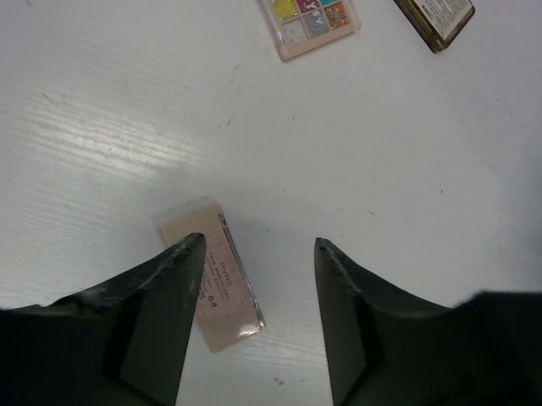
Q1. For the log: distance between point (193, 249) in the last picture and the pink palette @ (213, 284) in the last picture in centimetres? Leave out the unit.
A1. 11.9

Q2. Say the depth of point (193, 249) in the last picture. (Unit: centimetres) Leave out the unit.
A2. 13.2

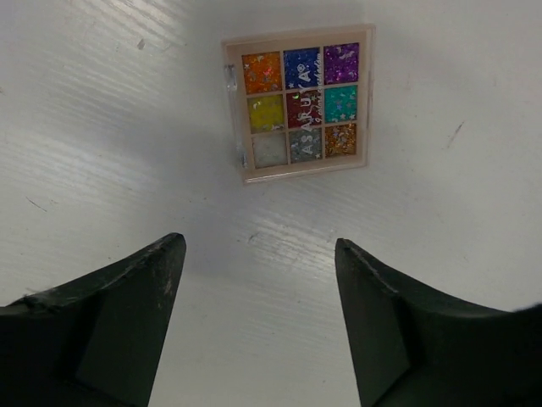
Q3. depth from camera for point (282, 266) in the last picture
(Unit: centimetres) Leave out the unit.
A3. 21.9

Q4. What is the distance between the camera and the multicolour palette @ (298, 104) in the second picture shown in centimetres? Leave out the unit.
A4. 16.6

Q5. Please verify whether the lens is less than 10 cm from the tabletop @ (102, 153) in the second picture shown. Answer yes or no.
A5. No.

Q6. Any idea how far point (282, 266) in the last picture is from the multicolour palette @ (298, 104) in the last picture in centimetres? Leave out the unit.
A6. 10.5

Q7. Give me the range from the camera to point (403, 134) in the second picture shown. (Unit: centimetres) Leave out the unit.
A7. 18.9

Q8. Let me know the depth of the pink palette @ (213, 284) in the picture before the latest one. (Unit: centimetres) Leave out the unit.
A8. 24.3

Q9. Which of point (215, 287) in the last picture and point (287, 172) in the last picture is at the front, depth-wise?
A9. point (287, 172) in the last picture

